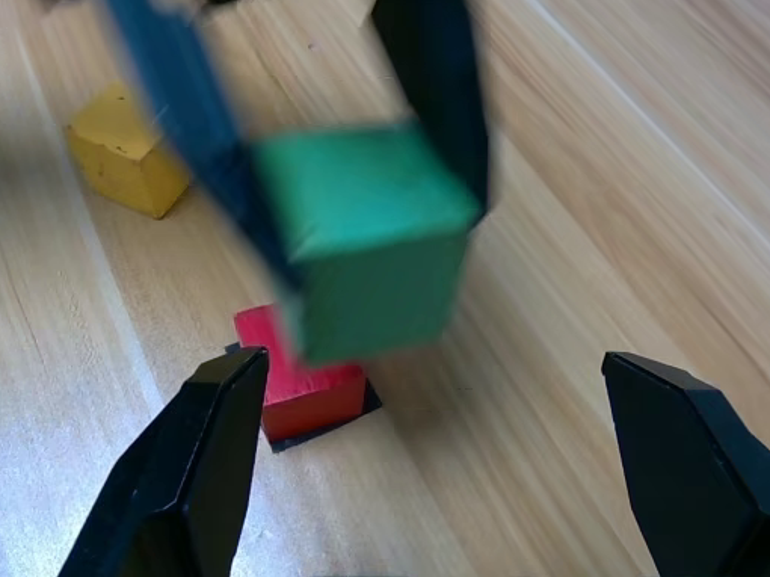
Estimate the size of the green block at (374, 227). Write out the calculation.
True size: about 5.9 cm
Edge pixels: (356, 129), (397, 347)
Apparent size = sqrt((397 - 356)^2 + (347 - 129)^2) = 222 px
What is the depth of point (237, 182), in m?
0.12
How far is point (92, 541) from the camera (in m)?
0.07
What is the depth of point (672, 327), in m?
0.28
